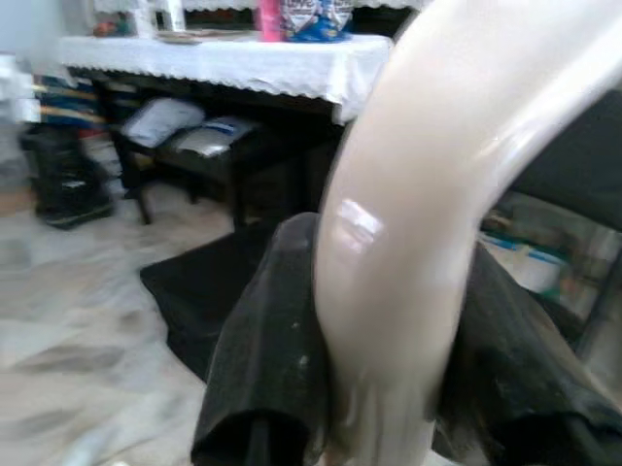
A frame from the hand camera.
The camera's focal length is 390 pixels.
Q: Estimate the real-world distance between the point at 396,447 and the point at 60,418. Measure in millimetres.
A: 1102 mm
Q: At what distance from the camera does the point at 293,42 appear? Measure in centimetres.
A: 100.5 cm
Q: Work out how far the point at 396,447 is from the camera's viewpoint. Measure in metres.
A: 0.066 m
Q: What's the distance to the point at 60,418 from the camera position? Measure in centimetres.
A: 90.0 cm
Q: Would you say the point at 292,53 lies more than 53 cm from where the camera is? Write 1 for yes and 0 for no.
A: 1
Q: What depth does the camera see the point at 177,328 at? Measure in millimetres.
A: 952 mm
